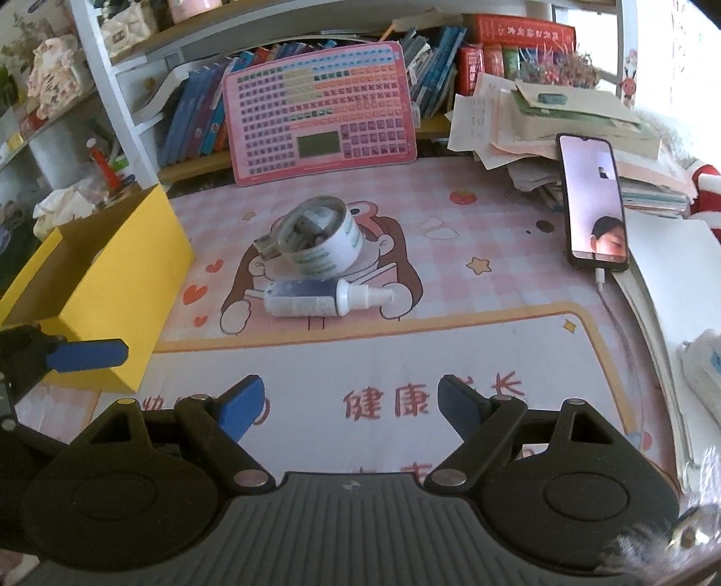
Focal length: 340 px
How far from the camera would you say the yellow cardboard box @ (135,266) is? Answer in millimeters. Answer in a sentence. Answer: I'd estimate 300 mm.
which one closer to camera, the tape roll @ (320,239) or point (426,360)? Tell me briefly. Answer: Looks like point (426,360).
Camera distance of the pink keyboard toy @ (320,113)? Answer in millimeters. Tell me briefly. Answer: Close to 489 mm.
Checking: how far is the phone @ (593,203) from the tape roll @ (320,239)? Answer in millimeters. Tell me briefly. Answer: roughly 294 mm
